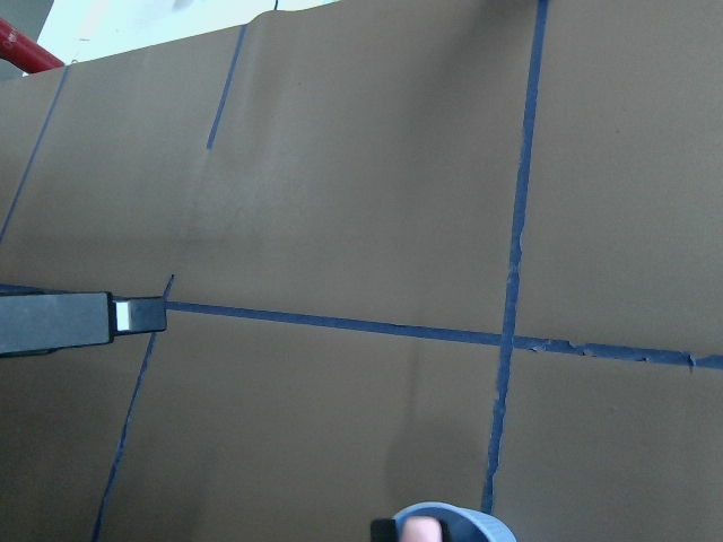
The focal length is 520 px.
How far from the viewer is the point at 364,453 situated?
0.448m

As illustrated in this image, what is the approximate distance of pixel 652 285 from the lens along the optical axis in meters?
0.388

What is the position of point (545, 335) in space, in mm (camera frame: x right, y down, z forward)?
(143, 53, 411)

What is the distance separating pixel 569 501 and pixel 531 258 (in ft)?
0.612

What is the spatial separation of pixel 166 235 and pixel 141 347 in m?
0.140

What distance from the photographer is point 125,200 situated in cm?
71.1

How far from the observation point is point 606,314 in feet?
1.300

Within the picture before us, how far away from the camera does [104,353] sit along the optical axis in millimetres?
633

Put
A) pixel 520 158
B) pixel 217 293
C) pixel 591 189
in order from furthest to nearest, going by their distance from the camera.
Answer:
pixel 217 293
pixel 520 158
pixel 591 189

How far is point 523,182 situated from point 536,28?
164mm

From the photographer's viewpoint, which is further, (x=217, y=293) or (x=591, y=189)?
(x=217, y=293)

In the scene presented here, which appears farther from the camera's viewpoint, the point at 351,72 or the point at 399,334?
the point at 351,72

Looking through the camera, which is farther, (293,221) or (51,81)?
(51,81)

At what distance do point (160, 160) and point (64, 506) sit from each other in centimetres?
43.4

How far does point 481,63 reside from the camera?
519 mm

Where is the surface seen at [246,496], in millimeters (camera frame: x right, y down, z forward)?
(-108, 211, 485)

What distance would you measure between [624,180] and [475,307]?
15.8 cm

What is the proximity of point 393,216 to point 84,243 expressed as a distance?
46.7 centimetres

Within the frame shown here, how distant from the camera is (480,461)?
1.324 ft

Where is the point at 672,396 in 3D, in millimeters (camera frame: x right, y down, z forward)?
(214, 88, 361)

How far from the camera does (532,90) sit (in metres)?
0.484

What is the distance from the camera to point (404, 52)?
569 millimetres

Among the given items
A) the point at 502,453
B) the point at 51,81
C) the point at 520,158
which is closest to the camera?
the point at 502,453
